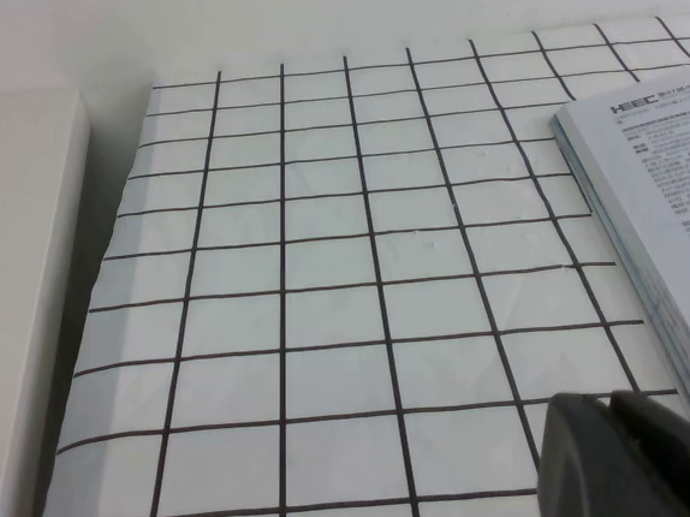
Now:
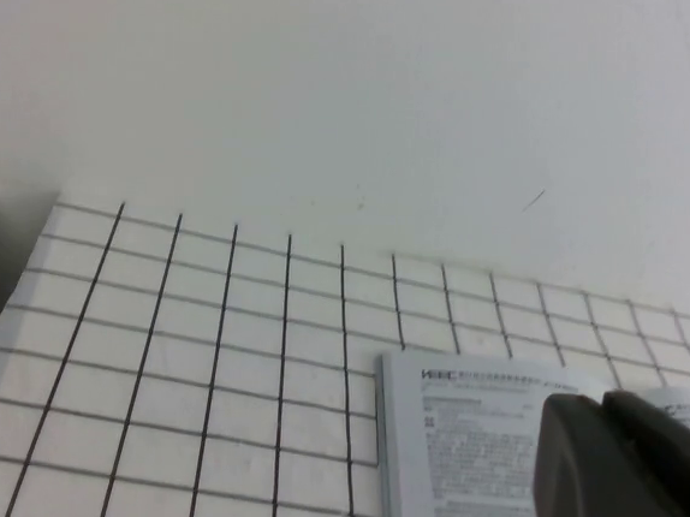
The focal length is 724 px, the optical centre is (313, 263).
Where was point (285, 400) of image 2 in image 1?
[454, 184]
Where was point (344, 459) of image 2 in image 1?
[546, 218]
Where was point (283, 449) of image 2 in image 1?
[468, 225]
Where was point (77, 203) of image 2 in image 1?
[173, 84]
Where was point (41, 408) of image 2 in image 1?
[188, 251]
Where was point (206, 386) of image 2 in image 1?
[359, 193]
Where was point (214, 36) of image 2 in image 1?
out of view
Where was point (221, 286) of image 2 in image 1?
[346, 109]
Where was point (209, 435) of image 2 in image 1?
[378, 233]
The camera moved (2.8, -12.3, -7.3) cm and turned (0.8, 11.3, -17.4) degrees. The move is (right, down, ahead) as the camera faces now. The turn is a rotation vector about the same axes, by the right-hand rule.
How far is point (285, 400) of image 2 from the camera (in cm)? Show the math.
Match in image 1: (454, 184)
Lens distortion: small
With the camera's turn undone = (454, 184) rotated by (-0.8, -11.3, 17.4) degrees = (327, 219)
Disparity in y = 219 - 400 = -181 px
Pixels from centre = 219 - 263 = -44 px
Depth = (focal length * move down - pixels from centre * move ahead) / disparity = (724 * (-12.3) - (-44) * (-7.3)) / (-181) = (-8905.2 - 321.2) / (-181) = -9226.4 / (-181) = 51.0 cm
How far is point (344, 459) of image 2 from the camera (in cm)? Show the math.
Match in image 1: (546, 218)
Lens distortion: small
With the camera's turn undone = (546, 218) rotated by (-0.8, -11.3, 17.4) degrees = (399, 277)
Disparity in y = 277 - 459 = -182 px
Pixels from centre = 277 - 263 = 14 px
Depth = (focal length * move down - pixels from centre * move ahead) / disparity = (724 * (-12.3) - 14 * (-7.3)) / (-182) = (-8905.2 - (-102.2)) / (-182) = -8803 / (-182) = 48.4 cm
